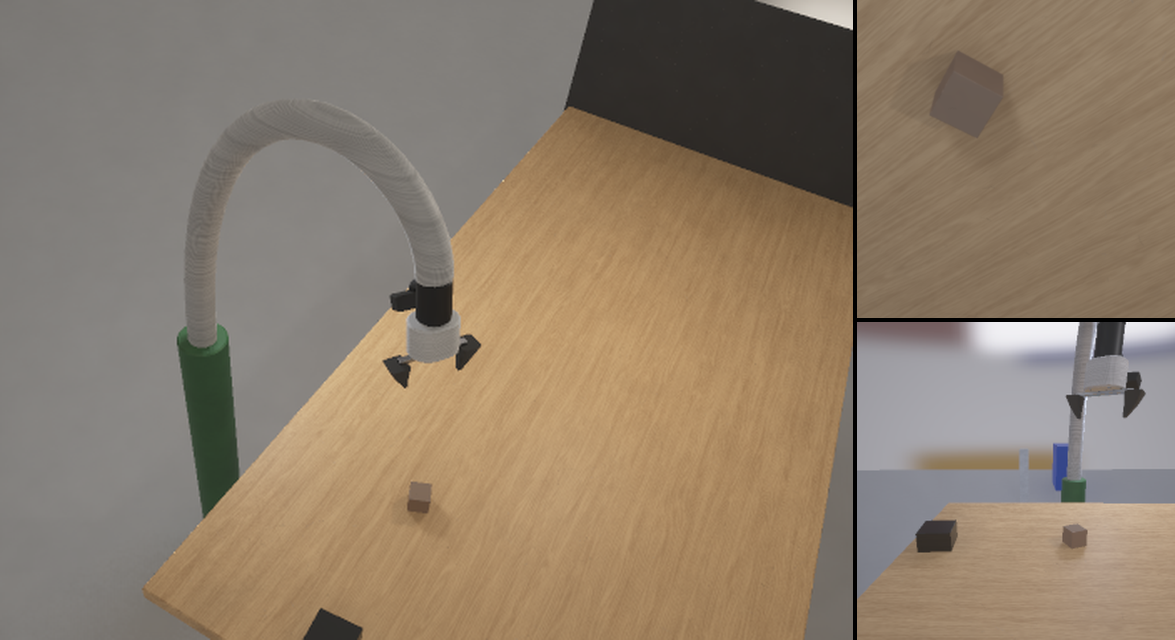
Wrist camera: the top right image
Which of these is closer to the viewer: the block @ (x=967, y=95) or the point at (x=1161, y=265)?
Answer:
The block @ (x=967, y=95).
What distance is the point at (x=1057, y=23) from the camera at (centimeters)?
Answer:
30.3 cm.
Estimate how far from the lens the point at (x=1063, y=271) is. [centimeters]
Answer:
42.3 cm.
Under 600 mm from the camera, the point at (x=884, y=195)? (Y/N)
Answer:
Y.
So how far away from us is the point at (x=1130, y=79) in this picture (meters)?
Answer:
0.324 m.
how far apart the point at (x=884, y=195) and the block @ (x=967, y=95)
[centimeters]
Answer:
12.8 cm.
